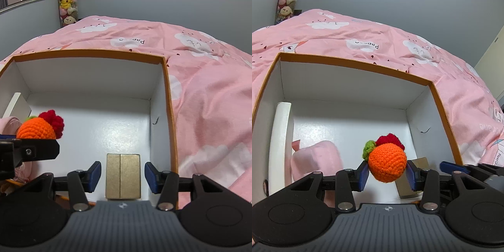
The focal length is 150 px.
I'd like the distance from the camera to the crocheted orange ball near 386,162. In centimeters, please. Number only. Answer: 12.9
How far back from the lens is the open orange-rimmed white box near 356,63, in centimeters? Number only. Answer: 22.0
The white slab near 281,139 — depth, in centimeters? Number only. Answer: 17.0
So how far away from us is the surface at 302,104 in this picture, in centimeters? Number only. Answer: 26.3
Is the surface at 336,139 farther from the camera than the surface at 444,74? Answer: no
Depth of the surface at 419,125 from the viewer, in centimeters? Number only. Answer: 31.3
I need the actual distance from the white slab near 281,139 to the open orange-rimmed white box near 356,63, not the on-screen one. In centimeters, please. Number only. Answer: 16.4
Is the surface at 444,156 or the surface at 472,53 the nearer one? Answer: surface at 444,156
